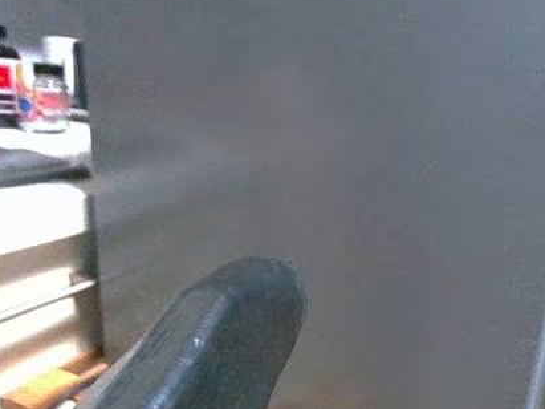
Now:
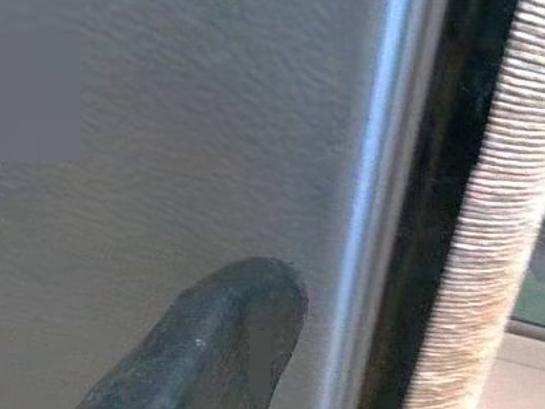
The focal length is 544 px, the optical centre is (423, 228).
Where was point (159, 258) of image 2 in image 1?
[525, 174]
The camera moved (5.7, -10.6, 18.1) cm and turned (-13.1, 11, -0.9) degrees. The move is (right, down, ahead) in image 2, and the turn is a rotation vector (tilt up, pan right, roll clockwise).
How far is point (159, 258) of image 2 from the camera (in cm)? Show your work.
In image 1: (525, 174)
Lens distortion: small
Without the rotation = (525, 174) rotated by (13.1, -11, 0.9) degrees = (423, 46)
Disparity in x = 423 - 159 = 264 px
Pixels from centre = 423 - 423 = 0 px
Depth = (focal length · move right - pixels from centre · move ahead) / disparity = (544 · 5.7 - 0 · 18.1) / 264 = (3100.8 - 0) / 264 = 3100.8 / 264 = 11.7 cm
